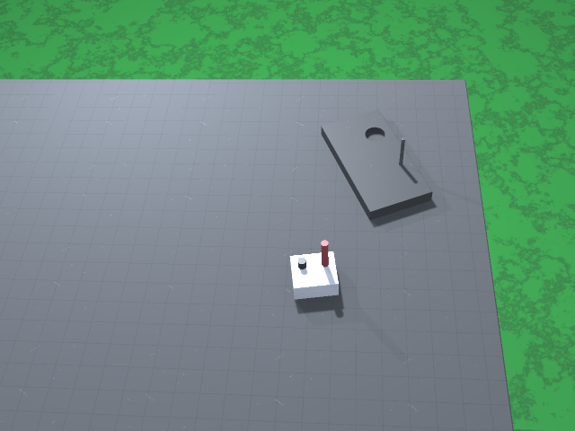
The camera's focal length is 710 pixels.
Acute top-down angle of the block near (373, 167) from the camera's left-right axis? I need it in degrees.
70°.
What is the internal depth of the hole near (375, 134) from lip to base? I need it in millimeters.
11 mm.
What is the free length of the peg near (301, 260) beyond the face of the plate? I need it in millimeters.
13 mm.
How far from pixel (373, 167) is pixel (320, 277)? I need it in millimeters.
224 mm.
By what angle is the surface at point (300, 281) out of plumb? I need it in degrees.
90°.
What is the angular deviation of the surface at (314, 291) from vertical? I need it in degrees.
0°.
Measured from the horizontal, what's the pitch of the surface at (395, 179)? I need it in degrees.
0°.
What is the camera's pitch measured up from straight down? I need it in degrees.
39°.
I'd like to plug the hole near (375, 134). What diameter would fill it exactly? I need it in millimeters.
32 mm.
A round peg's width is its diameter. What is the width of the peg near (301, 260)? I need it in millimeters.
12 mm.
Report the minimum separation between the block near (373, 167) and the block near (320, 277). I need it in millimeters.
94 mm.
